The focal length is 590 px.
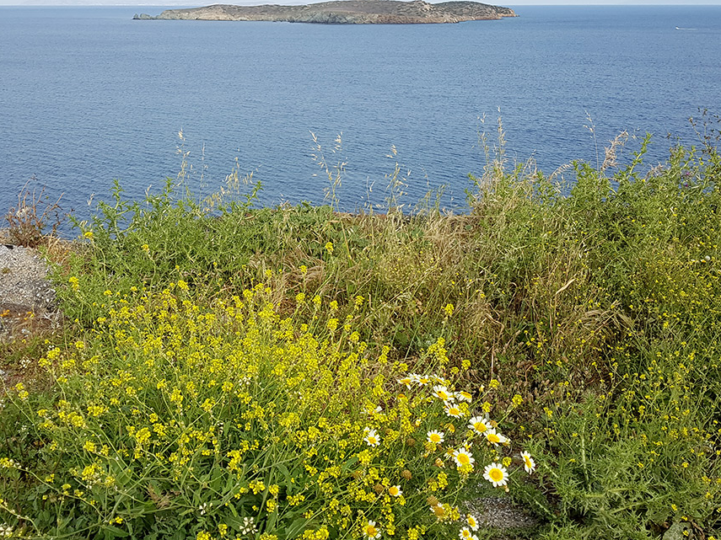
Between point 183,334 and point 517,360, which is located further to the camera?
point 517,360

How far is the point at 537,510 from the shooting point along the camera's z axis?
4.02 metres

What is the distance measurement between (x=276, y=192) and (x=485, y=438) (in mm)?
18036

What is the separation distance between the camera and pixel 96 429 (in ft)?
10.2

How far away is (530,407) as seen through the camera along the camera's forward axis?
4828 mm

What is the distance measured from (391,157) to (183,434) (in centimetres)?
2348

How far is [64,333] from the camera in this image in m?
5.21

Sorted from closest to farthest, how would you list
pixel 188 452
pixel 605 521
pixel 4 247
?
pixel 188 452, pixel 605 521, pixel 4 247

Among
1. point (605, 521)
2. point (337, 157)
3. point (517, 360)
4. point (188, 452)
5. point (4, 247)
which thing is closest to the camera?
point (188, 452)

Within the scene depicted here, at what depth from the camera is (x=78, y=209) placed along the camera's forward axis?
2011cm

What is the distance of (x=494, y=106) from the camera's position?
39.1 metres

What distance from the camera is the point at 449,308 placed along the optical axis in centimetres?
469

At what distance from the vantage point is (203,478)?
114 inches

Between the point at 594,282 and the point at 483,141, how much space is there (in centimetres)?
327

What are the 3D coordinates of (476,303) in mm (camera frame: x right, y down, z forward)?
(1054, 306, 5479)

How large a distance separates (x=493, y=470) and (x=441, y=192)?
4357 mm

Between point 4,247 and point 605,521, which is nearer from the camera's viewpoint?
point 605,521

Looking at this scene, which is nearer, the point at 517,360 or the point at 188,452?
the point at 188,452

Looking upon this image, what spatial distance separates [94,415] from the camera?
2.98 meters

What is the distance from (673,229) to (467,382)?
330cm

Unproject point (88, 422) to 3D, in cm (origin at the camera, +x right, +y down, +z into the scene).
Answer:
(-149, 84, 322)

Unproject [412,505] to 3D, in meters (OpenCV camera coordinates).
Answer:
(0.29, 1.33, 3.39)

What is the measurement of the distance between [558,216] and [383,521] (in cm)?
447
